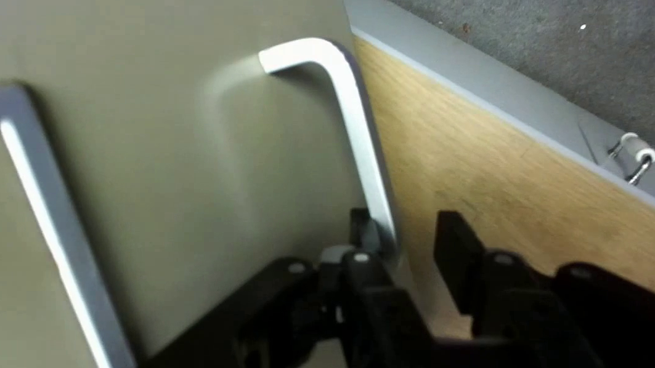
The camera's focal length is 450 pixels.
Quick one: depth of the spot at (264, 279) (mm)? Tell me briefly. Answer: Roughly 114 millimeters.
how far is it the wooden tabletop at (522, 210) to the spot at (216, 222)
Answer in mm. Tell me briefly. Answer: Approximately 281 millimeters.
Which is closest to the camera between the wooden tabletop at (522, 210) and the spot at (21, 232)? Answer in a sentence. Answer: The spot at (21, 232) sits closer.
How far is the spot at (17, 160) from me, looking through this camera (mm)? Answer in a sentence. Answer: I'd estimate 113 millimeters.
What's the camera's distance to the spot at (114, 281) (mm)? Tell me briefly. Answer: Roughly 126 millimeters.
